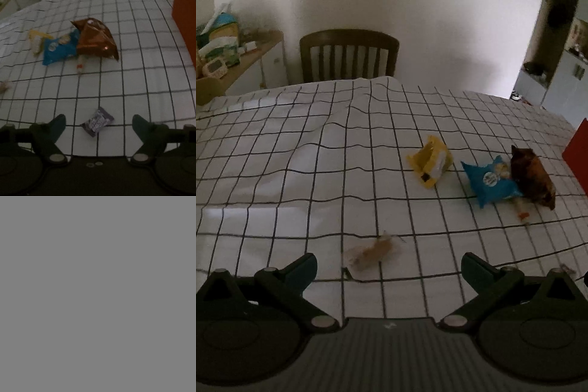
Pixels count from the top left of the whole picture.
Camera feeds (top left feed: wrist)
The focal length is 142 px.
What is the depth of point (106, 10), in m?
0.342
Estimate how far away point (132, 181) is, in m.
0.042
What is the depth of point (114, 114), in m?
0.206
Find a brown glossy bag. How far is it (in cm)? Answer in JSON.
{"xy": [96, 40], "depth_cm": 22.6}
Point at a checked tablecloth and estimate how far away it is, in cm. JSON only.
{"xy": [140, 68], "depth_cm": 23.5}
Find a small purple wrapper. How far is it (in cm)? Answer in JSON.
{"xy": [98, 121], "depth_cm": 20.1}
